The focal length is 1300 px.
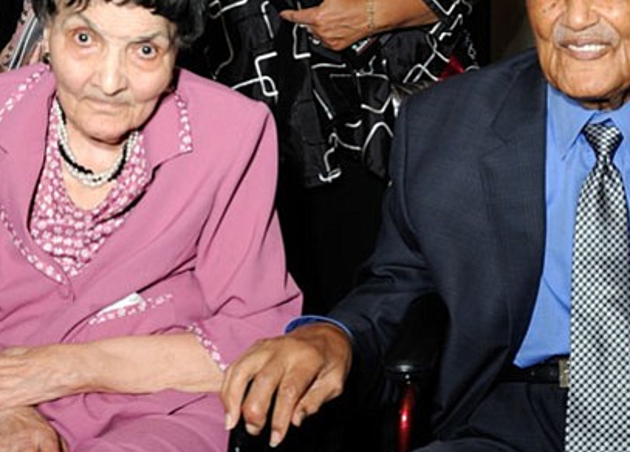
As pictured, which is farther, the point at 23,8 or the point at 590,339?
the point at 23,8

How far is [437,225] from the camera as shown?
2.19 meters

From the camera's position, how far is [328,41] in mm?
2775

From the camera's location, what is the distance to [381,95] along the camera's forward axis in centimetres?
281

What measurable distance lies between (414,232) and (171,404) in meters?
0.50

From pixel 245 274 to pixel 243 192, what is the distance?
15cm

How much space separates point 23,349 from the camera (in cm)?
221

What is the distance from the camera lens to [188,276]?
2.30m

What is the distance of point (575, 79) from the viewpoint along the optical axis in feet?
6.90

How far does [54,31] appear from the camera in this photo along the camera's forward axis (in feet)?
7.22

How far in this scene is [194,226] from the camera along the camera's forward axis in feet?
7.34

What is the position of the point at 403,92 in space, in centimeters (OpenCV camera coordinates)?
(19, -29, 280)

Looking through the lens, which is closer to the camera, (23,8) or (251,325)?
(251,325)

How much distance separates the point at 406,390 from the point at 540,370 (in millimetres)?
319

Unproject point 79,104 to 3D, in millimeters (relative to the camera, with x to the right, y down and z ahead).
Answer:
(-396, -205, 2197)

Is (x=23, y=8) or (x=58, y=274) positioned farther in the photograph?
(x=23, y=8)

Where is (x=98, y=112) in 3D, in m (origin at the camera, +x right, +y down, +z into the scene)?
(-0.36, -0.19, 2.20)

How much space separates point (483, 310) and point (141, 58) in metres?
0.71

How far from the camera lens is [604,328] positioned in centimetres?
207

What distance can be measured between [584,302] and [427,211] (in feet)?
1.00

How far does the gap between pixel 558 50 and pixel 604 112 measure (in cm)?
15
